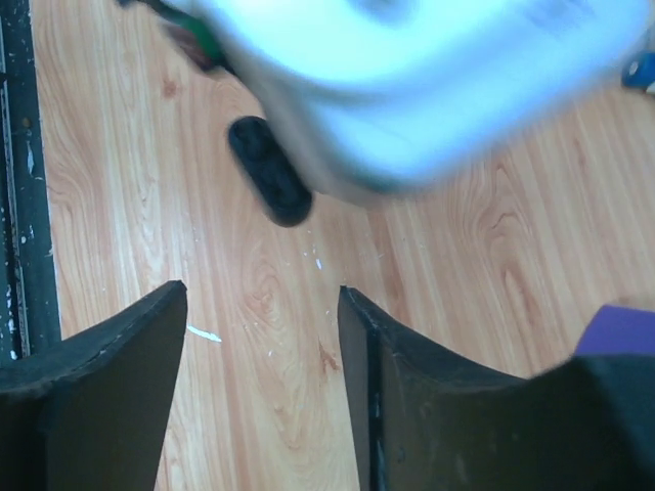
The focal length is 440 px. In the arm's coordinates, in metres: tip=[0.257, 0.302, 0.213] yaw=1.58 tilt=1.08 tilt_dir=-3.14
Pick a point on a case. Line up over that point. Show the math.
Case: pixel (268, 169)
Going straight down, the gripper lands at: (271, 318)
Gap right in the image ~ 0.002 m
Gap up in the image ~ 0.064 m
Image right, in the arm's axes = (cos(yaw), sin(yaw)) = (cos(1.58), sin(1.58)) = (-0.009, 1.000)
Image up, in the arm's axes = (-sin(yaw), cos(yaw)) = (-1.000, -0.009)
Move = gap right * image right + gap up * image up = 0.002 * (-0.009, 1.000) + 0.064 * (-1.000, -0.009) = (-0.064, 0.001) m
Goal = tip + move = (0.257, 0.302) + (-0.064, 0.001) = (0.193, 0.303) m
Length of the move = sqrt((-0.064)**2 + 0.001**2) = 0.064 m
Already lined up (within 0.02 m)? 0.064 >= 0.02, so no
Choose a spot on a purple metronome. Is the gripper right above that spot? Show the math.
Purple metronome: pixel (642, 331)
Going straight down, the gripper lands at: (271, 318)
Gap right in the image ~ 0.250 m
Gap up in the image ~ -0.012 m
Image right, in the arm's axes = (cos(yaw), sin(yaw)) = (cos(1.58), sin(1.58)) = (-0.009, 1.000)
Image up, in the arm's axes = (-sin(yaw), cos(yaw)) = (-1.000, -0.009)
Move = gap right * image right + gap up * image up = 0.250 * (-0.009, 1.000) + (-0.012) * (-1.000, -0.009) = (0.010, 0.250) m
Goal = tip + move = (0.257, 0.302) + (0.010, 0.250) = (0.267, 0.552) m
Length of the move = sqrt(0.010**2 + 0.250**2) = 0.250 m
Lined up (within 0.02 m)? 0.250 >= 0.02, so no
